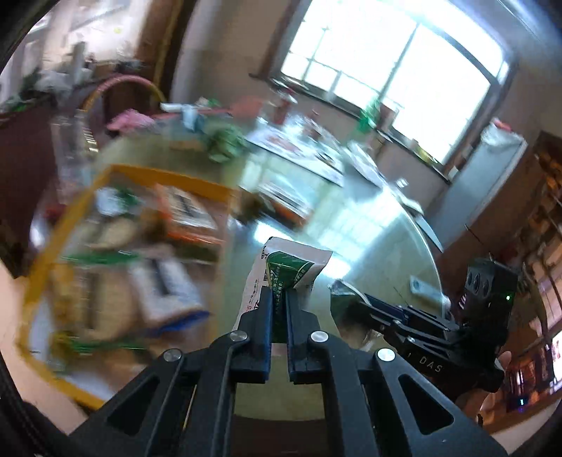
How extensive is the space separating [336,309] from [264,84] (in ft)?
5.851

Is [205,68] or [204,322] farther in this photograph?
[205,68]

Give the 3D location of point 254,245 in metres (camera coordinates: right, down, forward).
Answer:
(-0.039, 0.012, 0.350)

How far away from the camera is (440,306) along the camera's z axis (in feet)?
1.378

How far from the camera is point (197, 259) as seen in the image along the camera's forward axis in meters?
0.248

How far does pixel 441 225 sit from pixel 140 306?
1.832 metres

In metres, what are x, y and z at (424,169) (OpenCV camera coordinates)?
(1.217, -0.576, 1.436)

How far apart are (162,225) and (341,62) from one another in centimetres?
189.5

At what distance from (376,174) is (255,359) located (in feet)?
2.539

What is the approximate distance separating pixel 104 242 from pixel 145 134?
40.3 cm

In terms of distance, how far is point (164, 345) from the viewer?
172 millimetres

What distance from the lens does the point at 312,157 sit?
681mm

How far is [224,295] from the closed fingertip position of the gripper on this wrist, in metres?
0.175

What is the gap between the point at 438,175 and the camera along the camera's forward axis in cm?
141.6

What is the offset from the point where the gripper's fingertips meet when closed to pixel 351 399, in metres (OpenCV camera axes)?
(0.021, 0.010, -0.084)

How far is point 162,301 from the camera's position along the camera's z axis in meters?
0.185

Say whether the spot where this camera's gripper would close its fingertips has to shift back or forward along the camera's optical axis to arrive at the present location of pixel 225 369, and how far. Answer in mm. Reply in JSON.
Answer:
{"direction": "back", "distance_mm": 72}

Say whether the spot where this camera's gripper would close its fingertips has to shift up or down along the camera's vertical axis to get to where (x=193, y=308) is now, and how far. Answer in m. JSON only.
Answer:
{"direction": "down", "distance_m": 0.034}

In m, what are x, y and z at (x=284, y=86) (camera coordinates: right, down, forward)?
(0.025, -0.612, 0.717)

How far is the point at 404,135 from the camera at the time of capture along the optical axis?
4.691 ft

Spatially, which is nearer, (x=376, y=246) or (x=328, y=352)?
(x=328, y=352)

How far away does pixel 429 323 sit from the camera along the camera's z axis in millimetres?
178

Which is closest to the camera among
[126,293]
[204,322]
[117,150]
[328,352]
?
[328,352]

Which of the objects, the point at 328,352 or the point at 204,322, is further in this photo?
the point at 204,322

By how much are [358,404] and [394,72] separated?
194.3cm

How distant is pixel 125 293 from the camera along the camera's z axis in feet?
0.558

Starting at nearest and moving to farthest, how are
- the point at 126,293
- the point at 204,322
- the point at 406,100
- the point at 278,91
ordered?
1. the point at 126,293
2. the point at 204,322
3. the point at 278,91
4. the point at 406,100
